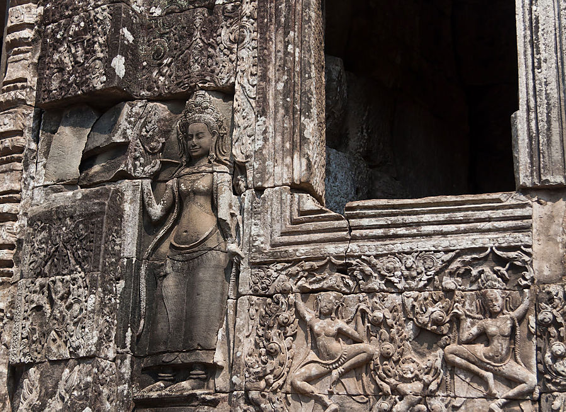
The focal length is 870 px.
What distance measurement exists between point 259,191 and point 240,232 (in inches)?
13.1

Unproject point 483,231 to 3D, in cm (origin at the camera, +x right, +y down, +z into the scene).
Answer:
(131, 17, 565)

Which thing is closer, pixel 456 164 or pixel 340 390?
pixel 340 390

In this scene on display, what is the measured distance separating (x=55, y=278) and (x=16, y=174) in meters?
1.13

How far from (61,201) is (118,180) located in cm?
47

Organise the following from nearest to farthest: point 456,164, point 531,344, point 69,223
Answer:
1. point 531,344
2. point 69,223
3. point 456,164

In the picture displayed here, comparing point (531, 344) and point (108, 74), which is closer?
point (531, 344)

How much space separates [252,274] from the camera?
20.1ft

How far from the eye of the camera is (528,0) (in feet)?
19.9

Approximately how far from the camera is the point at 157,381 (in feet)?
20.6

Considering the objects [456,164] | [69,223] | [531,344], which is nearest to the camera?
[531,344]

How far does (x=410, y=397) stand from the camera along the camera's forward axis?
5.43m

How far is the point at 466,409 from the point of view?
17.6ft

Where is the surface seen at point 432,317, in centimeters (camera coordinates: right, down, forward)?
(96, 71, 556)

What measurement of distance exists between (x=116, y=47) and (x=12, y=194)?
1473 millimetres

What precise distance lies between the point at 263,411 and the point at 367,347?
82 cm

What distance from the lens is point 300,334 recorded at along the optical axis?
19.3 ft

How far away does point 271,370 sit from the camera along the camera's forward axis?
19.1 feet

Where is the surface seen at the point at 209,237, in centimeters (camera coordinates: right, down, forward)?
(-54, 23, 636)

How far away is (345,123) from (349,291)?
2989mm

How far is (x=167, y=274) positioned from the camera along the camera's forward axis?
21.0ft

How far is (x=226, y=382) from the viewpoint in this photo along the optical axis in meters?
5.98
